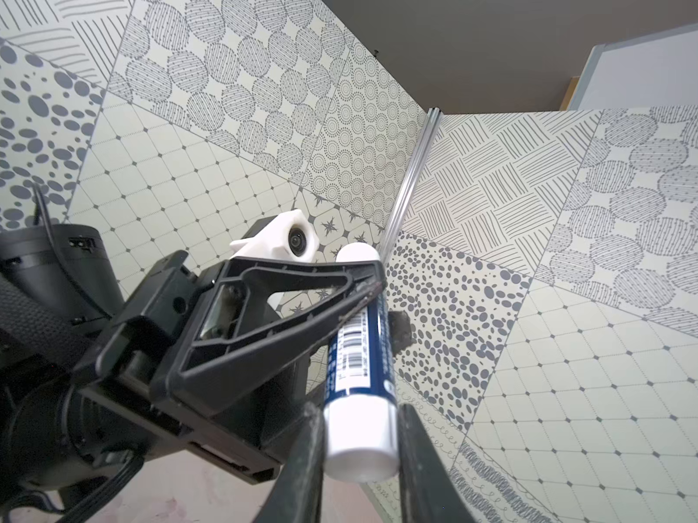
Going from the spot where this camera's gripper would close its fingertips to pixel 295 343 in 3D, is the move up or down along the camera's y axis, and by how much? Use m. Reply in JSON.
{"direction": "up", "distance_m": 0.022}

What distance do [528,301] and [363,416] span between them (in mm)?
604

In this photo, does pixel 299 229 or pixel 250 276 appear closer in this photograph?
pixel 250 276

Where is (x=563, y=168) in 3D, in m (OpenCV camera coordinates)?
(0.430, -0.175, 0.571)

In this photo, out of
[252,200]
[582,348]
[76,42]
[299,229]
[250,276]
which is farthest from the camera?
[252,200]

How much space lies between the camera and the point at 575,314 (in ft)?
1.682

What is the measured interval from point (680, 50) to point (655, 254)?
0.478 m

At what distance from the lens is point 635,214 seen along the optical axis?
1.562 ft

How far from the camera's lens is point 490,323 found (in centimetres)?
62.1

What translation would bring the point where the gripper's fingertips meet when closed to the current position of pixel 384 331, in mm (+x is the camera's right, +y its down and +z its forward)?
(10, -25, 13)

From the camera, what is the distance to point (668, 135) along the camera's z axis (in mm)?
465

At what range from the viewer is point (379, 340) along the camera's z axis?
10.5cm

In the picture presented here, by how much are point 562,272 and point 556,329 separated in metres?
0.099

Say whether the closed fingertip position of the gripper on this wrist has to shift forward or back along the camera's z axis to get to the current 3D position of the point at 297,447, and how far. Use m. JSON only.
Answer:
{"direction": "back", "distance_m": 0.018}

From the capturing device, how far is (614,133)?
0.520 metres

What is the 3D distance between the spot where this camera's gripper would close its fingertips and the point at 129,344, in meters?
0.085

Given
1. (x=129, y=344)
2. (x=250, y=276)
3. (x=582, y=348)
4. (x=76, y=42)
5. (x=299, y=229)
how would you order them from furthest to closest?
(x=582, y=348) > (x=76, y=42) > (x=299, y=229) > (x=250, y=276) > (x=129, y=344)

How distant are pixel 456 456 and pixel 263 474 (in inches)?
24.36

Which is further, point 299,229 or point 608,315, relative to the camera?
point 608,315

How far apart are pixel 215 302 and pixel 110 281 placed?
0.319ft

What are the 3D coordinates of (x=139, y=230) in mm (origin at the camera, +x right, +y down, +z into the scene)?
(-369, -51, 526)

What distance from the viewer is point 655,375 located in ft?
1.397

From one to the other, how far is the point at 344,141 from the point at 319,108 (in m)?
0.093

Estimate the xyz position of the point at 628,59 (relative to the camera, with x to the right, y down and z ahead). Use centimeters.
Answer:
(66.5, -44.8, 66.8)

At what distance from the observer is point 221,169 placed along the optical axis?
57.0 cm

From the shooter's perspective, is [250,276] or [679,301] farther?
[679,301]

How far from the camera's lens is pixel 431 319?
2.404 ft
